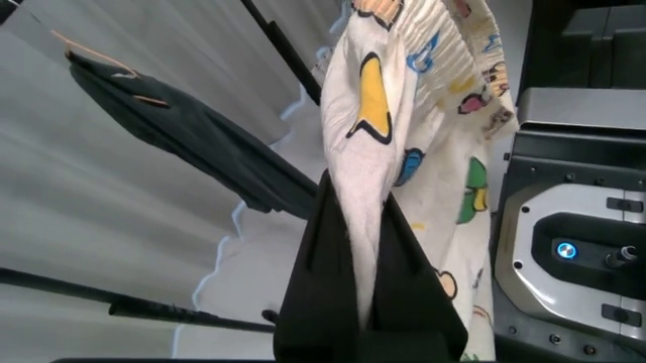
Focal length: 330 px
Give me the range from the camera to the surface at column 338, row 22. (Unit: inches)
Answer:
It's 77.5 inches away.
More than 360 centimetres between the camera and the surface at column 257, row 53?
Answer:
no
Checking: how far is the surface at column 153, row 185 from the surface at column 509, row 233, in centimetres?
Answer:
Close to 122.6 centimetres.
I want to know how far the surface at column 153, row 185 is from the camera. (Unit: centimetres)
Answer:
Roughly 124.4 centimetres.
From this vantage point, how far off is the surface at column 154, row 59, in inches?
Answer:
Its depth is about 45.3 inches.
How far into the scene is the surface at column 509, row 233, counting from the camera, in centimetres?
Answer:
35.1 centimetres, roughly.
